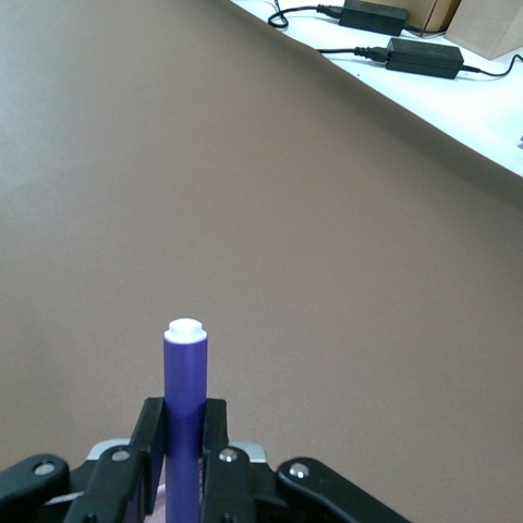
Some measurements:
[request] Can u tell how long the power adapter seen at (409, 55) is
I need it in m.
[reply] 0.108 m
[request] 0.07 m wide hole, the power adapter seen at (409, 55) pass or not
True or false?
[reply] true
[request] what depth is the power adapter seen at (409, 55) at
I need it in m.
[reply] 0.612 m
